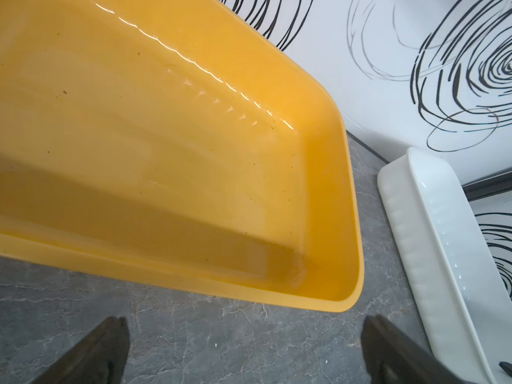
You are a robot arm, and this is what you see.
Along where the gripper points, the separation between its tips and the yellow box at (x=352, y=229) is fourteen centimetres.
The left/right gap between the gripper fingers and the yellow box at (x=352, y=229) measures eleven centimetres right.
